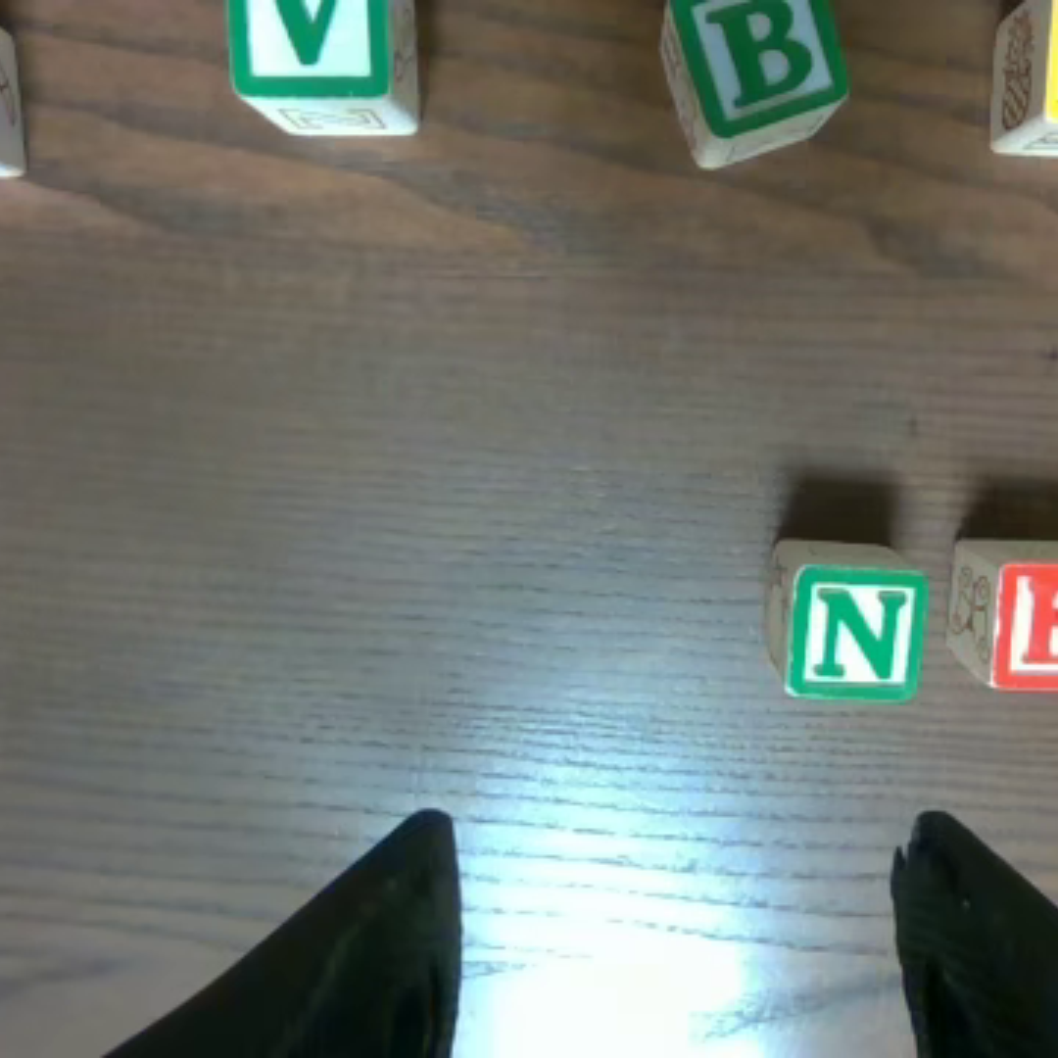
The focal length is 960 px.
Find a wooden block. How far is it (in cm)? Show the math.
Pixel: (1038, 598)
Edge pixels: (1032, 689), (1044, 545)
Size in pixels = √((1044 − 1032)² + (689 − 545)²) = 144 px
True size ≈ 3.3 cm
Depth = focal length × true size / size in pixels = 960 × 3.3 / 144 = 22.0 cm
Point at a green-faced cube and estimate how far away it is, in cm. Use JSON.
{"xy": [753, 48], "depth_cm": 18.8}
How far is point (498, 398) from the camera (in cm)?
22.5
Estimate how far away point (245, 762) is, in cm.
23.6
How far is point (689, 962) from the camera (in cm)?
25.5
